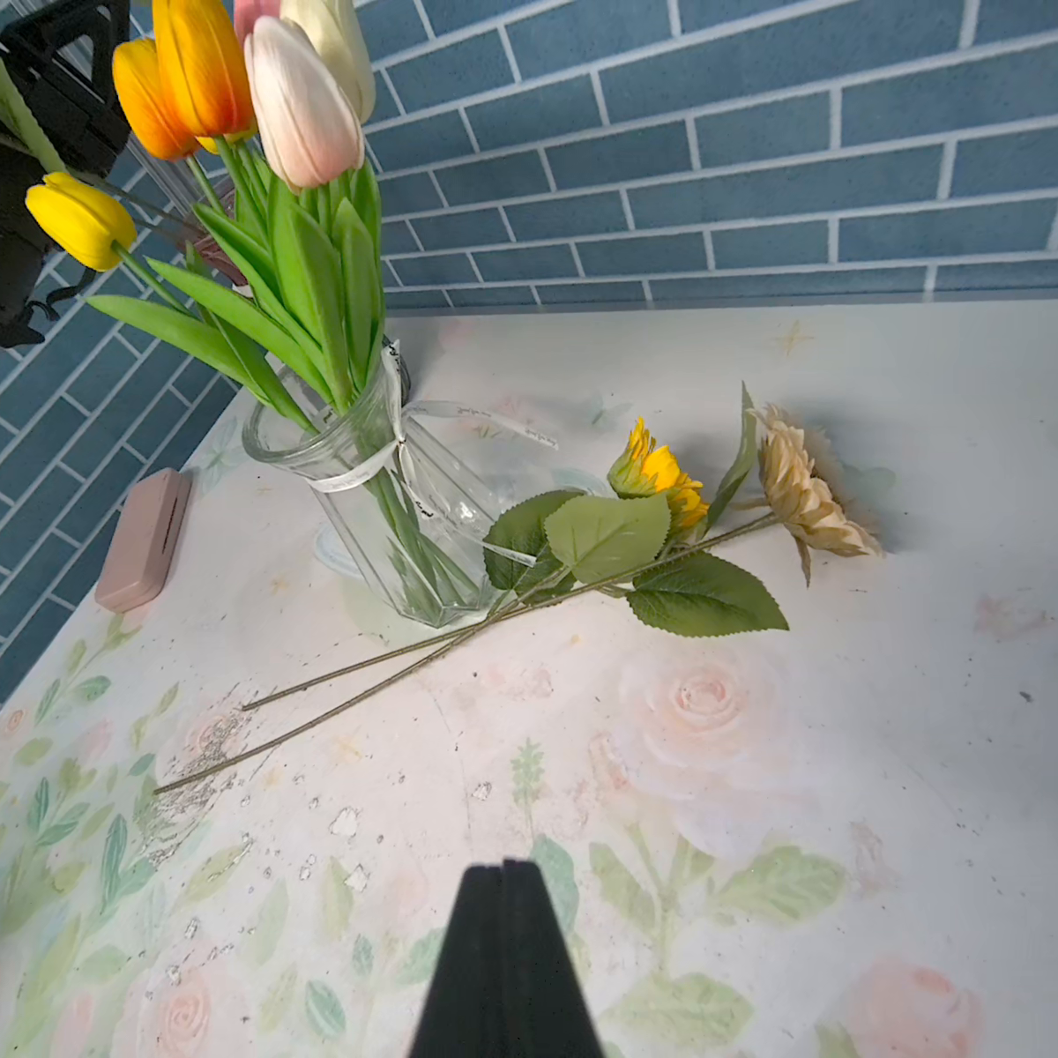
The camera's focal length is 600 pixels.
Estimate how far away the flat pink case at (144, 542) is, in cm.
63.1
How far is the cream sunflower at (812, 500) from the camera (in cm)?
31.3
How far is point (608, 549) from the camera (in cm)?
37.0
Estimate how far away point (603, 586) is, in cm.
39.5
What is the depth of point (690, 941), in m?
0.287
